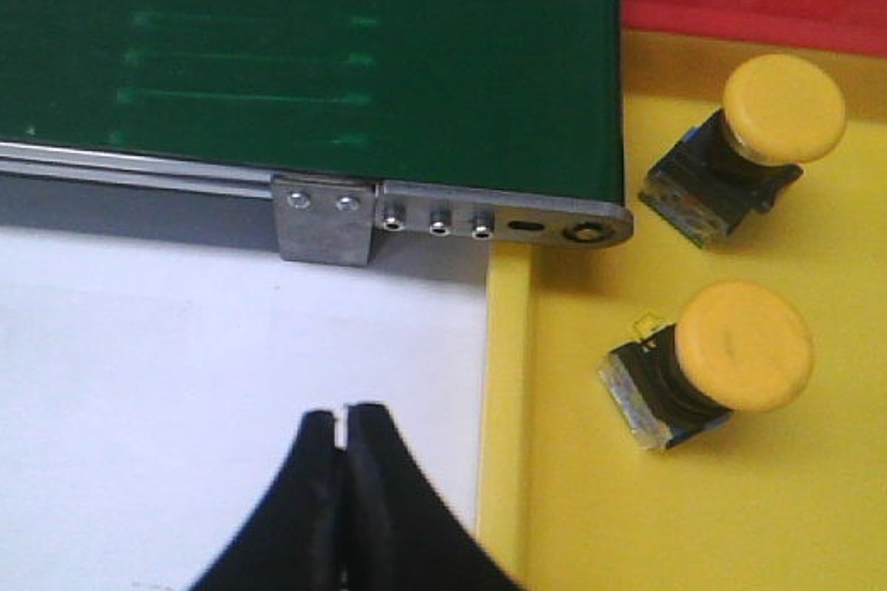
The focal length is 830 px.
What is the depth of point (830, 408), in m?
0.306
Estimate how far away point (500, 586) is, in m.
0.073
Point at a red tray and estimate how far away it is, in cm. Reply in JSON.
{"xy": [774, 0], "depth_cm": 37.2}
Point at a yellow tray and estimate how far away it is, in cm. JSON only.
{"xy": [734, 549], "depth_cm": 28.8}
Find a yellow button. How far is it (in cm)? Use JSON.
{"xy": [743, 340], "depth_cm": 23.7}
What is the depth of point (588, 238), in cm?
27.2
